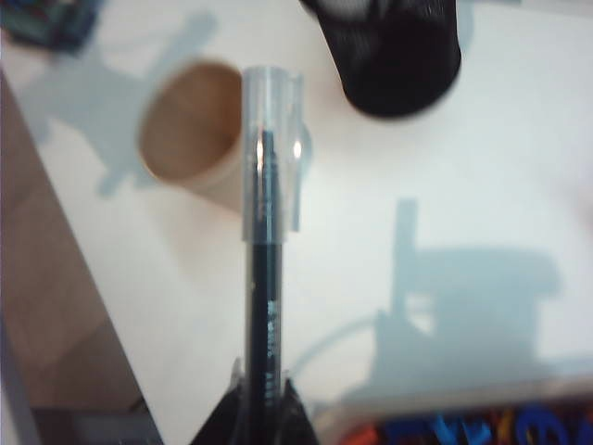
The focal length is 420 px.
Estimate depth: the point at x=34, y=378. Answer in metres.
1.249 metres
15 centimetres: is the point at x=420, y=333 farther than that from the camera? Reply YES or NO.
YES
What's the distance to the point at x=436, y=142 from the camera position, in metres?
0.281 metres
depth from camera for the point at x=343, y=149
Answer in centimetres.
30.2 centimetres
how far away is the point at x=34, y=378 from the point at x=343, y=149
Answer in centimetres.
135.5 centimetres
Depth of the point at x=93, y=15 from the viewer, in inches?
17.1 inches
